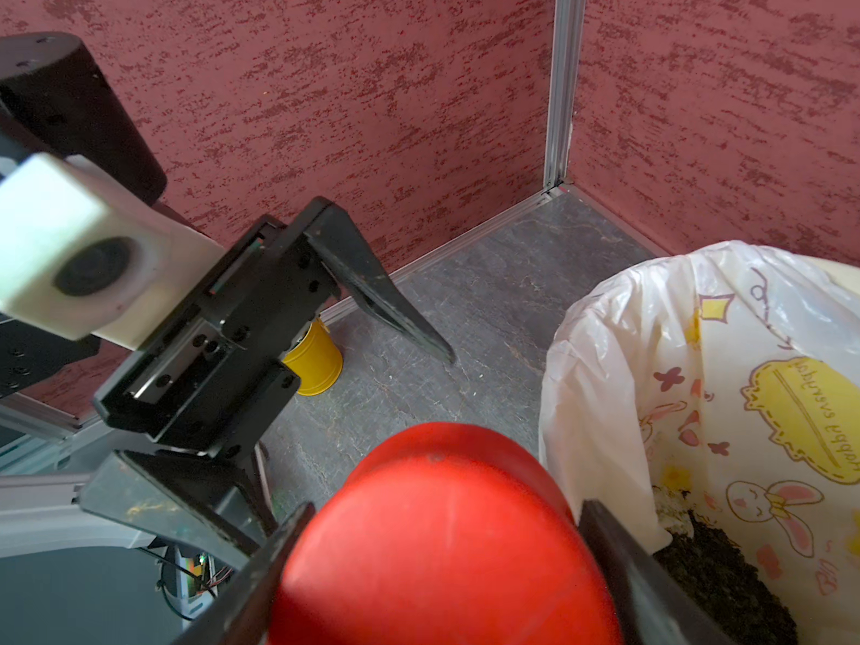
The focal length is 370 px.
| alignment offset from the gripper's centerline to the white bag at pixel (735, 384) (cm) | right by 21.0, down by 7.0 |
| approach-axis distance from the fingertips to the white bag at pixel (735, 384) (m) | 0.158 |
